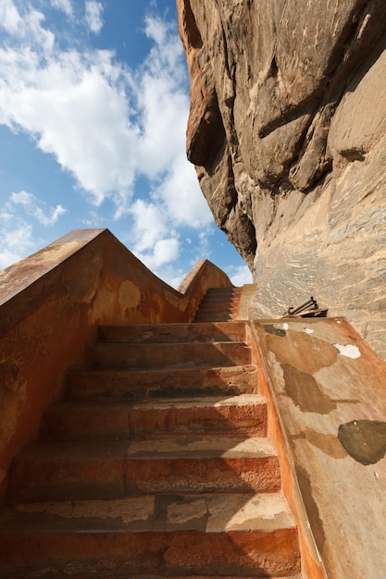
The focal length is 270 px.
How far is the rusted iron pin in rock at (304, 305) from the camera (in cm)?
322.7
